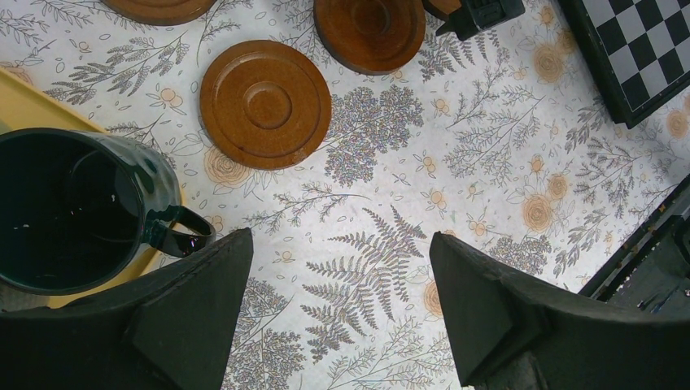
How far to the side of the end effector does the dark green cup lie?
Left 183 millimetres.

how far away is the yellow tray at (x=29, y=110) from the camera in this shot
251 millimetres.

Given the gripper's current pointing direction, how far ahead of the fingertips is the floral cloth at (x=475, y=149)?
192 millimetres.

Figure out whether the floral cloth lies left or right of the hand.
Right.

